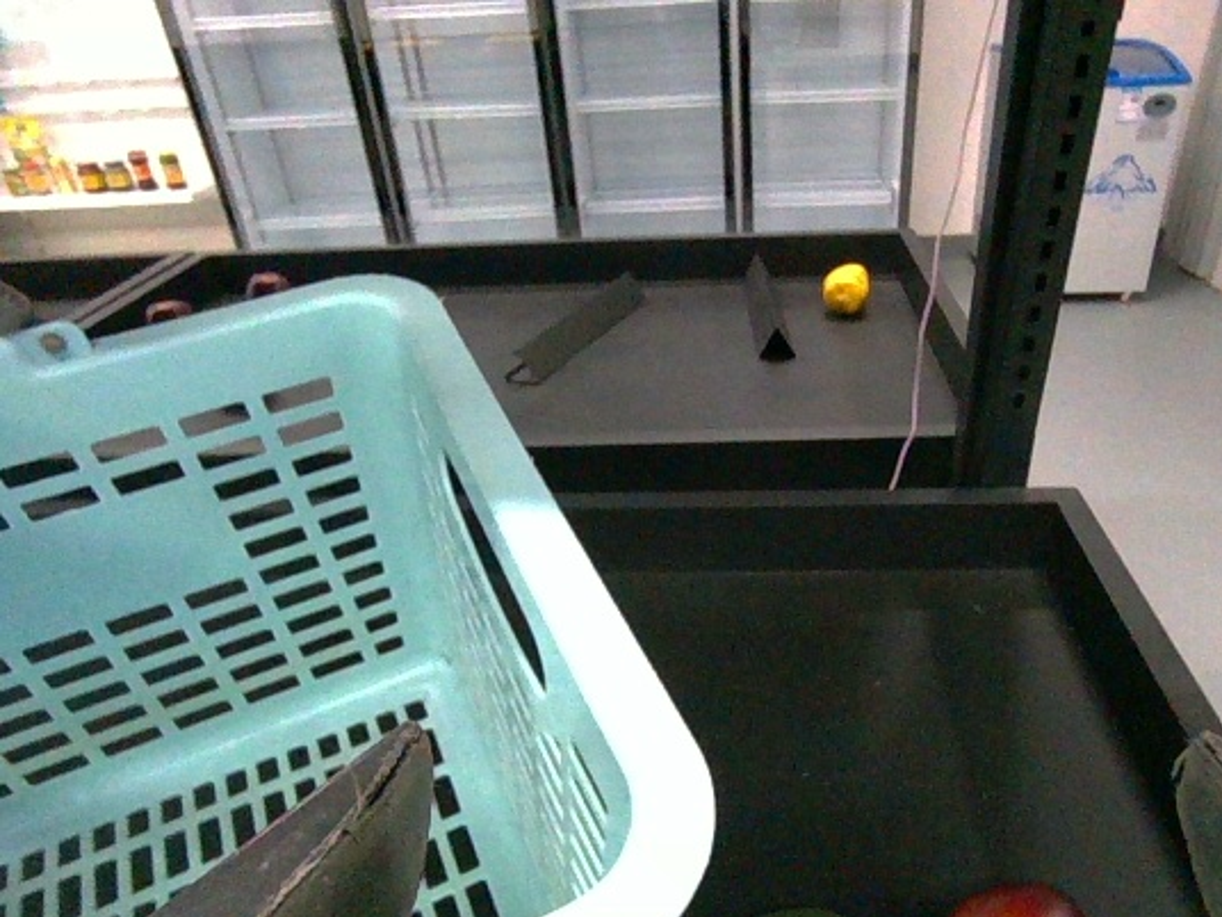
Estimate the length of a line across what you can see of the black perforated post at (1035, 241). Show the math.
Physical size: about 7.0 cm
Edge pixels: (982, 230), (1071, 249)
Size in pixels = sqrt((1071 - 982)^2 + (249 - 230)^2) = 91 px
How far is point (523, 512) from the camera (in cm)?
26.3
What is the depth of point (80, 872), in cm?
38.4
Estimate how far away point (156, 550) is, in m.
0.361
